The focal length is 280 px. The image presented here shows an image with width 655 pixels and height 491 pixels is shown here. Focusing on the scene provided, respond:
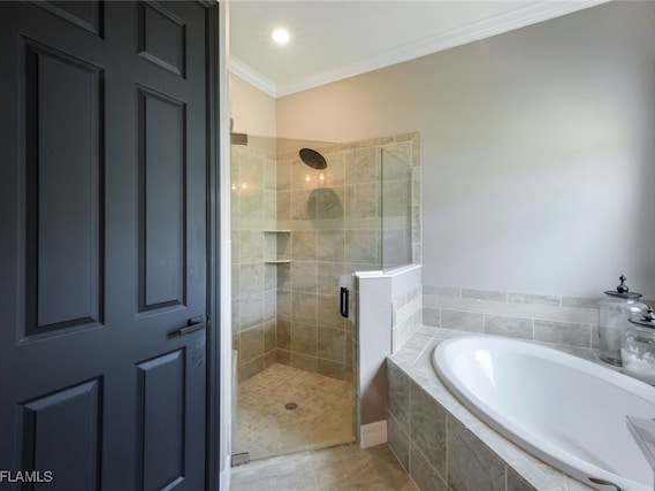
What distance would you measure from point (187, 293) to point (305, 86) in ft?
7.83

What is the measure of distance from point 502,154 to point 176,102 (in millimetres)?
2043

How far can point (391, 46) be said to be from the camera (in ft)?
7.41

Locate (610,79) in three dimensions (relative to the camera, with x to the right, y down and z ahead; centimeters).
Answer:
(179, -104, 166)

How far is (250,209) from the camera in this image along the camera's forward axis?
8.26 ft

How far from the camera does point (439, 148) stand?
2.17m

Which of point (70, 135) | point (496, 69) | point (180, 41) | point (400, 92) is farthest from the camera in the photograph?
point (400, 92)

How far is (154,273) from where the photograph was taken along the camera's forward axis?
1.13m

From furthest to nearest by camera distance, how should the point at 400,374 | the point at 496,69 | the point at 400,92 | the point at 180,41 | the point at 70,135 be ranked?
the point at 400,92, the point at 496,69, the point at 400,374, the point at 180,41, the point at 70,135

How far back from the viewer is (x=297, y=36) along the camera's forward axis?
2.17 meters

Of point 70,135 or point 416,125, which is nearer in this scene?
point 70,135

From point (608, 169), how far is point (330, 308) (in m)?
2.25

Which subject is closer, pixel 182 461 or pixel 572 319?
pixel 182 461

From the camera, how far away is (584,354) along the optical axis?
66.5 inches

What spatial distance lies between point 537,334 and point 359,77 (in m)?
2.52

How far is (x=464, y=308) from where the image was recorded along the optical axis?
6.92 ft

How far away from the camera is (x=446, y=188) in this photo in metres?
2.15

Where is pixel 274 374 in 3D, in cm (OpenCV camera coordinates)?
(-49, 121, 265)

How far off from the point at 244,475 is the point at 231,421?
0.91 ft

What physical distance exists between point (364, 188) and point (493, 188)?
999 mm

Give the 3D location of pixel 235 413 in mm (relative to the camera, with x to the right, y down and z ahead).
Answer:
(-558, 1030, 1744)

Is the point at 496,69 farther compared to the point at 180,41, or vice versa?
the point at 496,69

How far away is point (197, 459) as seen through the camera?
4.26 ft
